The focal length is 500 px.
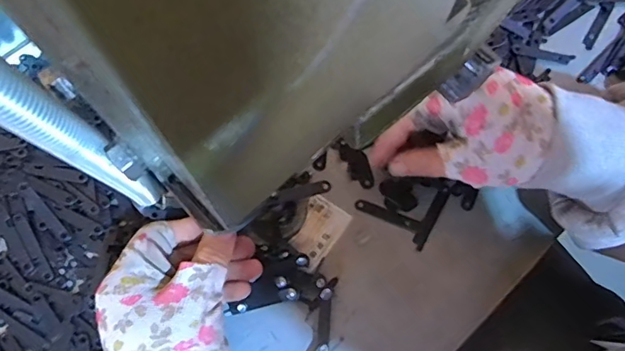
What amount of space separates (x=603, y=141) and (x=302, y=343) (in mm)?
223

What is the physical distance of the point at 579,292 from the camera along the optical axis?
1.834ft

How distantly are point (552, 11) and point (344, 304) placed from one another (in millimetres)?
296

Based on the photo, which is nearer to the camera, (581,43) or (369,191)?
(369,191)

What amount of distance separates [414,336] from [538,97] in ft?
0.58

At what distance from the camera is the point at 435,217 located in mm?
369

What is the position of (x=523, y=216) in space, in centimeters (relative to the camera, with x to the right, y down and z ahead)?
(15.7, 3.0, 37.5)

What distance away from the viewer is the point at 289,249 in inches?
13.52

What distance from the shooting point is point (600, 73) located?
1.331 ft

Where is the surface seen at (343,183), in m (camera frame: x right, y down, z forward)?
(0.023, 0.006, 0.377)

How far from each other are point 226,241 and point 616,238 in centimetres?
23.2

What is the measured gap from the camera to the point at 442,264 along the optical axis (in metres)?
0.36

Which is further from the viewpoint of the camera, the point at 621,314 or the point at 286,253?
the point at 621,314

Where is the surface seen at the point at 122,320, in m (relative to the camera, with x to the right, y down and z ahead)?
(-0.099, 0.076, 0.264)

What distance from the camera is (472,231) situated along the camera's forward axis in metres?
0.37

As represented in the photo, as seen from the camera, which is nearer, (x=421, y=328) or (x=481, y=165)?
(x=481, y=165)

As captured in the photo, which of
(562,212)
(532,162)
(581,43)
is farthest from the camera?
(581,43)

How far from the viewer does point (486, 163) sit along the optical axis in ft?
0.96

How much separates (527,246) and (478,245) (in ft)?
0.12

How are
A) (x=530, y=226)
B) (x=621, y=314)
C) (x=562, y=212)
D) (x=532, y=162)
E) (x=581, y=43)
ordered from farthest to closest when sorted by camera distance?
(x=621, y=314)
(x=581, y=43)
(x=530, y=226)
(x=562, y=212)
(x=532, y=162)

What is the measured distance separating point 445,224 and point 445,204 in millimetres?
16

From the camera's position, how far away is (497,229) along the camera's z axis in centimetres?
36.9

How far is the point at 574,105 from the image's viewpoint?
289 mm
